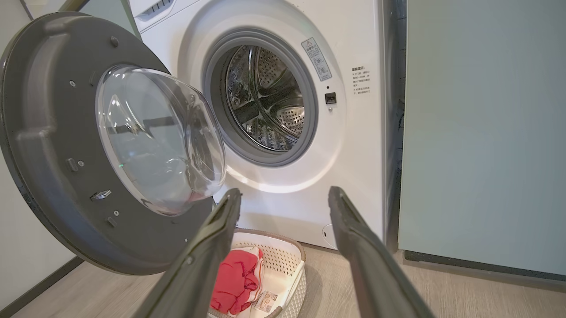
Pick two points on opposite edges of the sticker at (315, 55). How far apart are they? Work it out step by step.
Physical size ≈ 8.1 cm
Endpoints: (307, 40), (327, 78)
Size in the image = √((327 - 307)² + (78 - 40)²) = 43 px
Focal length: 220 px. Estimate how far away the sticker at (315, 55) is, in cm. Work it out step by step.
Distance = focal length × physical size / size in the image = 220 × 8.1 / 43 = 41.4 cm
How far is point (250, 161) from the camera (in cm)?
64.9
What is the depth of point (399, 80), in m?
0.40
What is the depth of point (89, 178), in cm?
25.2
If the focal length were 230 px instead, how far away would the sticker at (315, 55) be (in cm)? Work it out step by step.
Distance = focal length × physical size / size in the image = 230 × 8.1 / 43 = 43.3 cm
